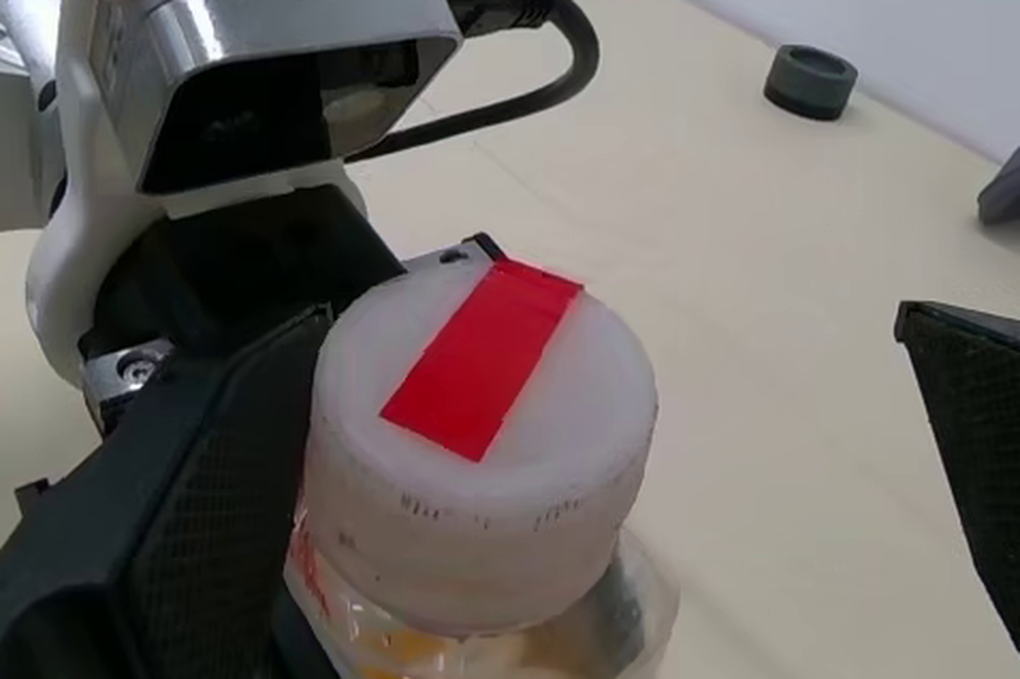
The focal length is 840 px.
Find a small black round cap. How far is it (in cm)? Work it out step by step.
Location: (809, 84)
Endpoints: (773, 68), (848, 98)
Span in the image = √((848 - 773)² + (98 - 68)²) = 81 px
Actual span ≈ 6.3 cm
Distance from the camera = focal length × actual span / span in the image = 840 × 6.3 / 81 = 65.3 cm
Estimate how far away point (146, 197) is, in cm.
13.8
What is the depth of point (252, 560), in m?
0.076
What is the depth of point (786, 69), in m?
0.662
